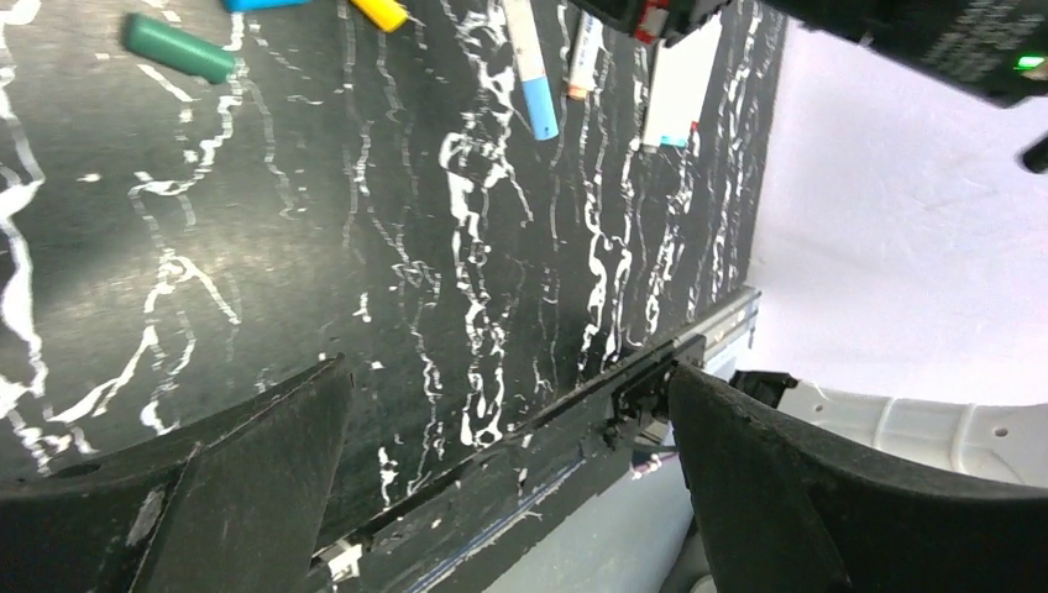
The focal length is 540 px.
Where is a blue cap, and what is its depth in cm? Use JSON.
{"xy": [536, 87], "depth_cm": 32.0}
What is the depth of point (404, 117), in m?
0.264
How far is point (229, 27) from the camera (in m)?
0.197
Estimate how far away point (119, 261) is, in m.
0.189
